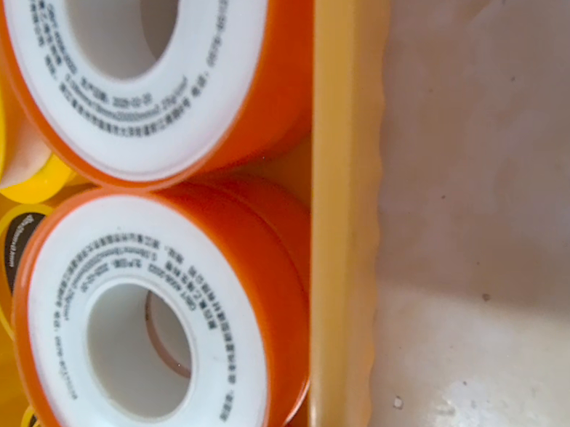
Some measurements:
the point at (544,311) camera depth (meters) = 0.12
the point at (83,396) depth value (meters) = 0.12
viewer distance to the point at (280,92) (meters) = 0.10
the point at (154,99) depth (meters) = 0.10
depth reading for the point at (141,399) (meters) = 0.12
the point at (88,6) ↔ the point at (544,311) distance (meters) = 0.13
